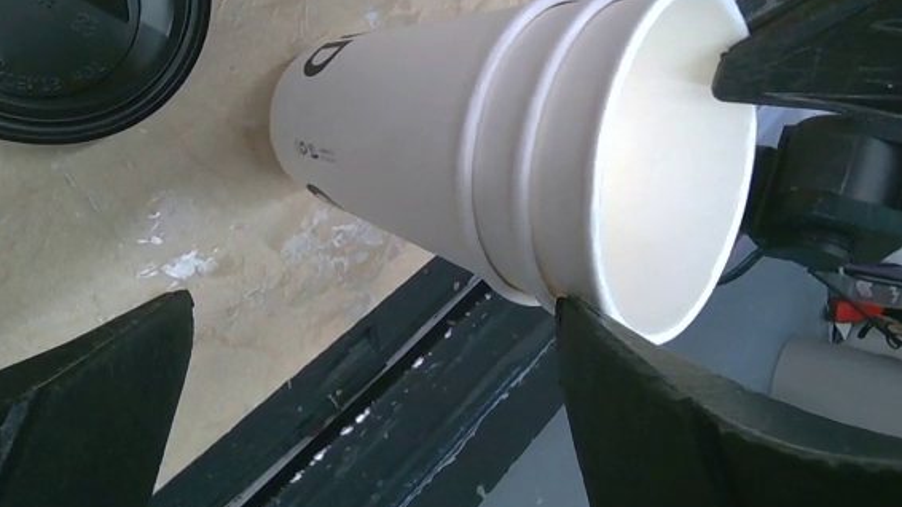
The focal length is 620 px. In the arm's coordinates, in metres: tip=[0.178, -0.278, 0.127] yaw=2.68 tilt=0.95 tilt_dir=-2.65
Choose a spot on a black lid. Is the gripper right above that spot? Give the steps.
Black lid: pixel (50, 0)
Going straight down, the gripper lands at: (188, 239)
Offset right in the picture ≈ -0.047 m
Offset up in the picture ≈ 0.079 m
Picture right, in the arm's axes = (cos(yaw), sin(yaw)) = (cos(2.68), sin(2.68)) = (-0.895, 0.445)
Picture up, in the arm's axes = (-sin(yaw), cos(yaw)) = (-0.445, -0.895)
Move = offset right × picture right + offset up × picture up = -0.047 × (-0.895, 0.445) + 0.079 × (-0.445, -0.895) = (0.007, -0.092) m
New position = tip + move = (0.178, -0.278) + (0.007, -0.092) = (0.185, -0.370) m
Distance to move = √(0.007² + (-0.092)²) = 0.092 m
Lined up (within 0.02 m)? 0.092 ≥ 0.02, so no
